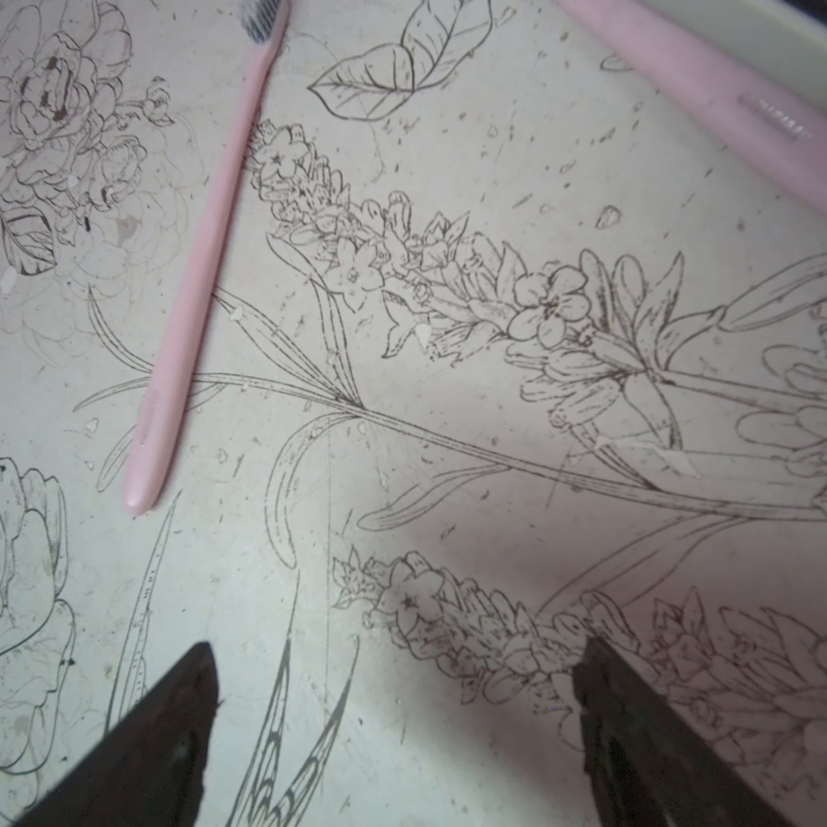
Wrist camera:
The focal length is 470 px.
**Tell me whether the jaws would still fall short of the pink toothbrush near <823, 165> once pushed 1 in along their axis.**
yes

**My camera shows the pink toothbrush near <823, 165>; should I move up or down in this frame to point straight at it?**
up

**In the photo, does the pink toothbrush near <823, 165> appear to the left of the hand?**
no

